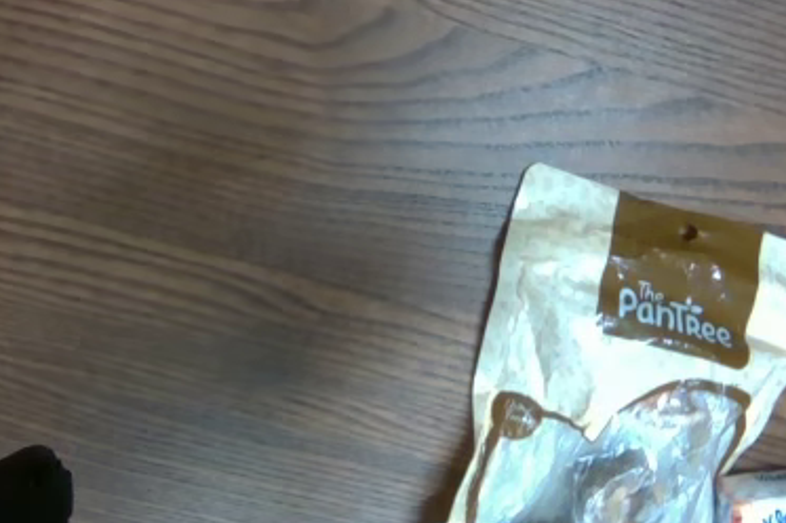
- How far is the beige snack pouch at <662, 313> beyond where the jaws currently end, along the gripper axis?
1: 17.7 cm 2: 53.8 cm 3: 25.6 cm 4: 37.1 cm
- 1
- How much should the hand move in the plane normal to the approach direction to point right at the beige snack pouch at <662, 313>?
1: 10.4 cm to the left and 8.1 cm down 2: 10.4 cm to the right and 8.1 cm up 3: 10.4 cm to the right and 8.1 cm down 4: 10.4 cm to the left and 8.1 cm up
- 3
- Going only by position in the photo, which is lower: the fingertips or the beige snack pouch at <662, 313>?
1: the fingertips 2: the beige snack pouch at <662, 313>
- 1
